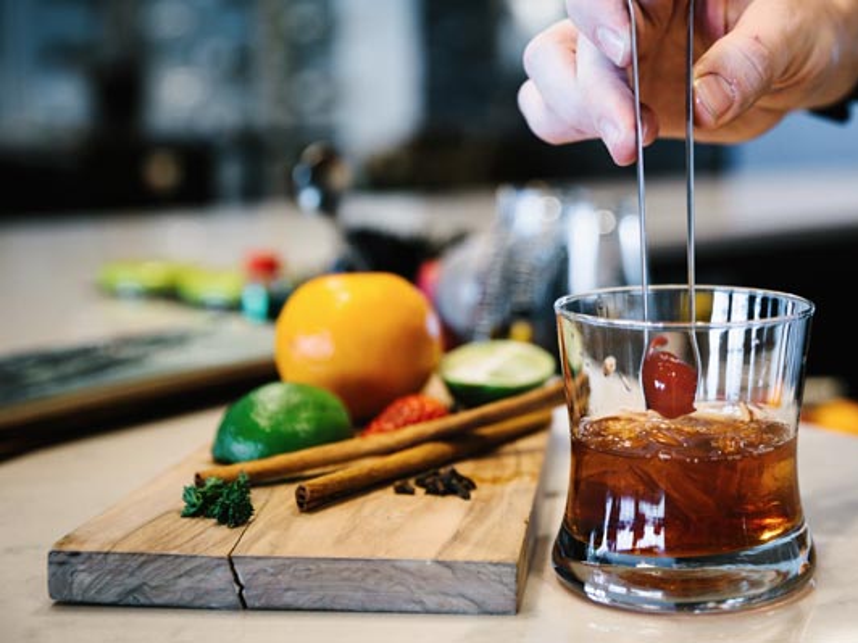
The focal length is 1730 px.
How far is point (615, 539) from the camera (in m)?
0.597
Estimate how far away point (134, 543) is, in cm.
59.8
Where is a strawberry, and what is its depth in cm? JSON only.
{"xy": [407, 413], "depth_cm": 71.2}
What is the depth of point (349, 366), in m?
0.751
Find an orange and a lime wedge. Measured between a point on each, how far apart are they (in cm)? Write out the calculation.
Orange: at (358, 339), depth: about 75.2 cm
Lime wedge: at (494, 369), depth: about 75.5 cm
Offset in the image plane: about 6.0 cm
Depth offset = 75.5 - 75.2 = 0.3 cm
Total distance = sqrt(offset in the image plane^2 + depth offset^2) = sqrt(6.0^2 + 0.3^2) = 6.0 cm
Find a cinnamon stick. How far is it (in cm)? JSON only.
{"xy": [387, 440], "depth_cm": 67.8}
